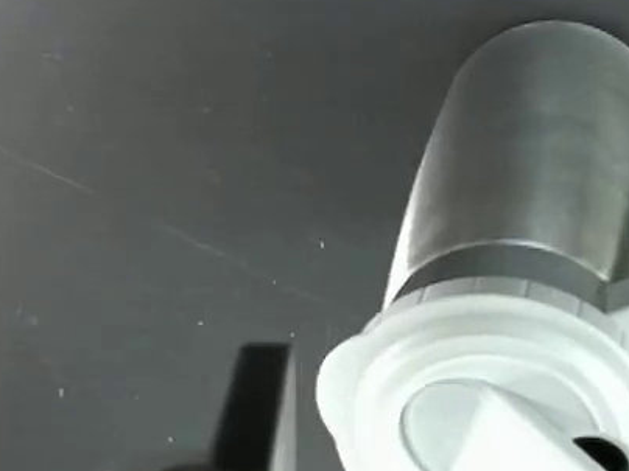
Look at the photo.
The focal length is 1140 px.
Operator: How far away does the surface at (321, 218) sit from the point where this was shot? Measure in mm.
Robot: 554 mm
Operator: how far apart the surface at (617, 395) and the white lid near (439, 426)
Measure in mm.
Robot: 47 mm
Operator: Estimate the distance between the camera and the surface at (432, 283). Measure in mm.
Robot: 298 mm
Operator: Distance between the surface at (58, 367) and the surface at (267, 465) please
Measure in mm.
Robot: 531 mm
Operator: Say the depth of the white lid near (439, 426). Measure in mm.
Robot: 295 mm
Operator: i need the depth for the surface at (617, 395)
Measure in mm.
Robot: 276 mm
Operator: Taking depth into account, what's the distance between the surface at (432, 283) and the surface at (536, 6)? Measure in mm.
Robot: 222 mm
